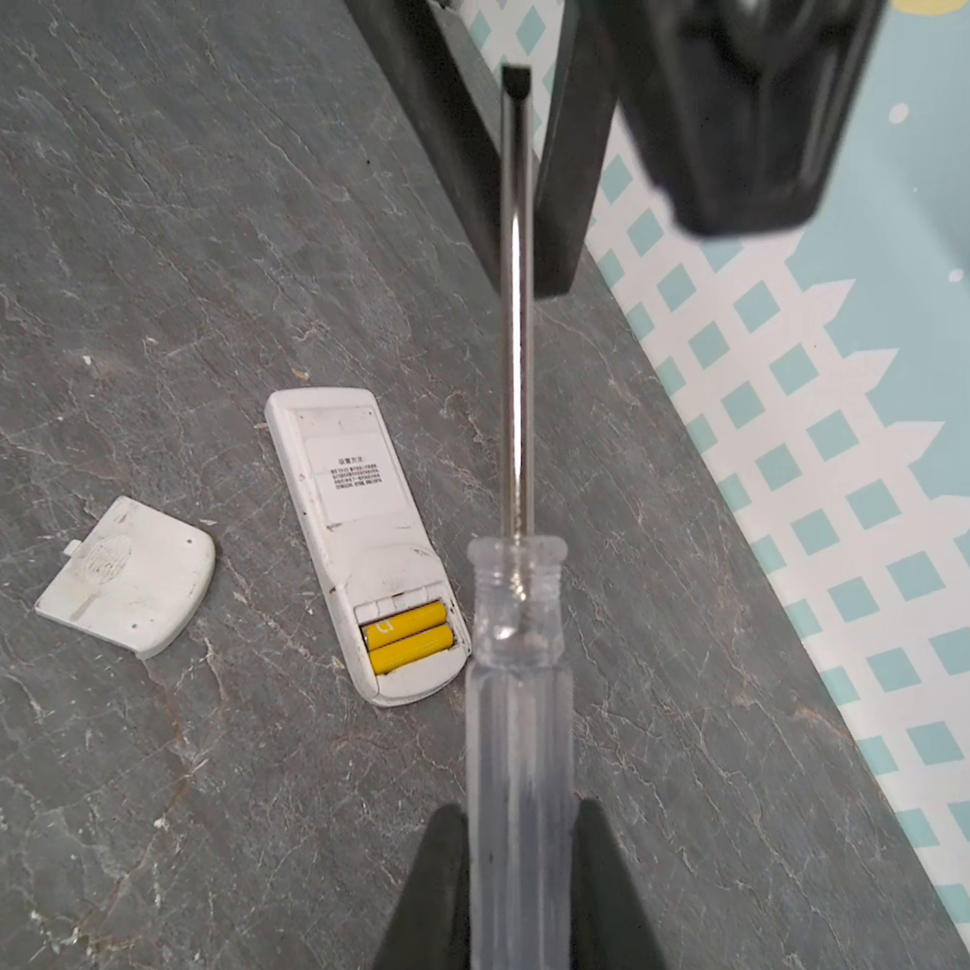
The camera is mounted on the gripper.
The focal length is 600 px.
check: width of the white rectangular plastic remote control < 1 inch? No
Report the longest visible dimension of the white rectangular plastic remote control. Measure in inches. No need to be exact. 6 inches
what is distance of the white rectangular plastic remote control to the camera
Measure in inches. No need to be exact. 10 inches
